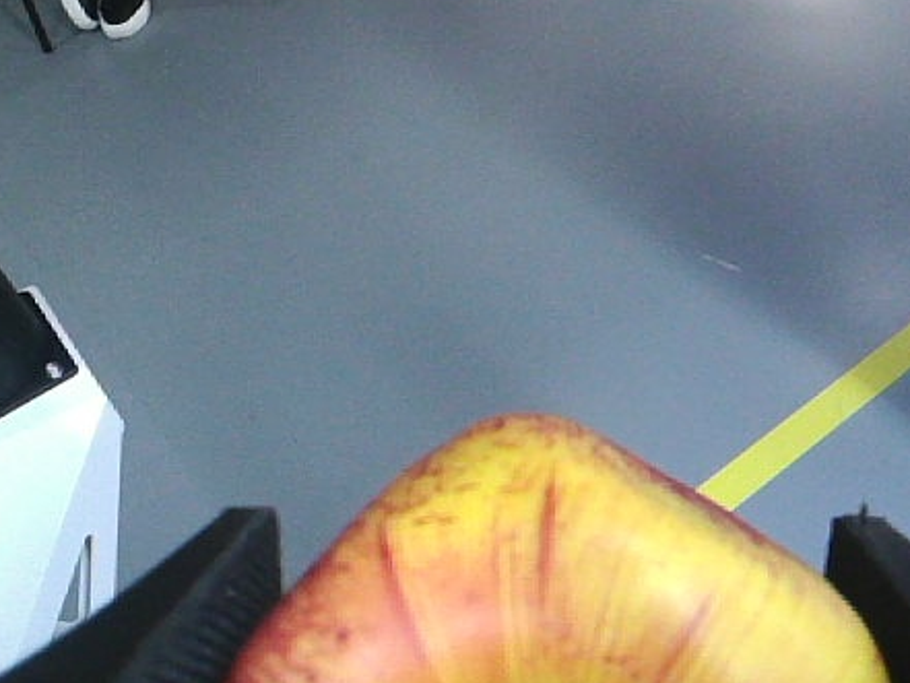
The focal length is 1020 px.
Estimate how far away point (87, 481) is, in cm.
52.6
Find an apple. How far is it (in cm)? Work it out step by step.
Position in the image: (545, 653)
Opposite edges: (252, 636), (869, 636)
Size in pixels = 869 - 252 = 617 px
True size ~ 5.7 cm
Depth = focal length * true size / size in pixels = 1020 * 5.7 / 617 = 9.4 cm
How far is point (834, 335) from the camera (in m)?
1.500
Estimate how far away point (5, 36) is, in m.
2.349
